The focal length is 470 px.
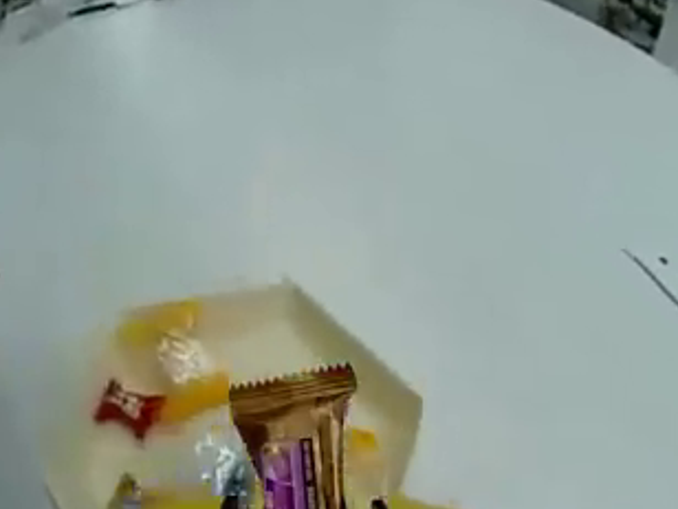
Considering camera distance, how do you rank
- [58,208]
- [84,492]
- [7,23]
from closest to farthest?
[84,492]
[58,208]
[7,23]

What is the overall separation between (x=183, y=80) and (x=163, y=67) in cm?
7.2

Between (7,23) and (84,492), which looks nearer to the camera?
(84,492)

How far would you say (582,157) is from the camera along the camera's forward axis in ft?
1.524

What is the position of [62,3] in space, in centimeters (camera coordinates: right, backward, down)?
(-71.6, -95.2, -69.4)

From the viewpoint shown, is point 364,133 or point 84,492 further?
point 364,133

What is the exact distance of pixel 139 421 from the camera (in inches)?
9.65

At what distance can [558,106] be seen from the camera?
540 mm

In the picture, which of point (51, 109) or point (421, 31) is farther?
point (421, 31)

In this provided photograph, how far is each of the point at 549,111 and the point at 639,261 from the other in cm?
25.0

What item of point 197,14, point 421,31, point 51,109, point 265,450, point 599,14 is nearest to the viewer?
point 265,450

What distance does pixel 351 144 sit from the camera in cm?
46.1

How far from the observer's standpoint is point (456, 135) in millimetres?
478

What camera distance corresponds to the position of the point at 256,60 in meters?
0.607

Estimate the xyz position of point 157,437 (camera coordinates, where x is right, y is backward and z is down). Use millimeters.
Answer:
(-109, -250, 109)

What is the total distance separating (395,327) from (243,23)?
64.3 cm

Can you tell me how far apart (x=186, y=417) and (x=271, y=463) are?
0.508 ft

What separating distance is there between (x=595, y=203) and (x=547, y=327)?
175 mm

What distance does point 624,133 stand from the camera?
0.511m

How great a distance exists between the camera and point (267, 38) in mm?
666

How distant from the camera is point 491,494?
0.771 feet

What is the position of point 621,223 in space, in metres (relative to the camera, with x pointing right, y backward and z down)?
(0.276, -0.394, -0.035)

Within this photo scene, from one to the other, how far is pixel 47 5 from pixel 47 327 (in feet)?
3.804
